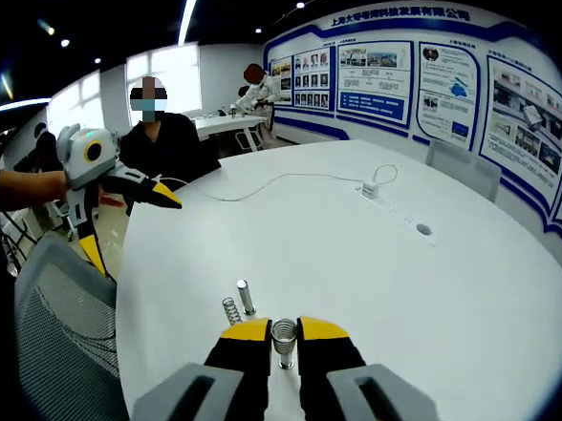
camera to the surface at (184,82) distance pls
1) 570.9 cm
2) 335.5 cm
2
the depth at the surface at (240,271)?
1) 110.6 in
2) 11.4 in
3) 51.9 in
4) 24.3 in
2
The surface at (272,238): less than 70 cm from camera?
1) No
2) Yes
2
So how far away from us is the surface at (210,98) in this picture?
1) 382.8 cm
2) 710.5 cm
1
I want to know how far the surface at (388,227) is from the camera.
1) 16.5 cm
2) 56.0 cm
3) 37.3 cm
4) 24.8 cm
3
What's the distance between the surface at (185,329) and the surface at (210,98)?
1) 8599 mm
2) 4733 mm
2
